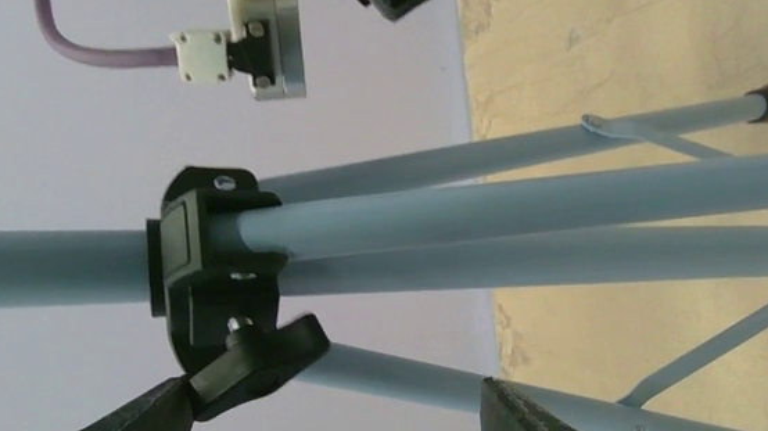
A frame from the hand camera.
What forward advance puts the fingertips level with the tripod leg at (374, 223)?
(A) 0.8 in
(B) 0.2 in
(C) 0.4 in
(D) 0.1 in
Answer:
A
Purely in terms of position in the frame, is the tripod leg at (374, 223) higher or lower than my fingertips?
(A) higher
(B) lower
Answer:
A
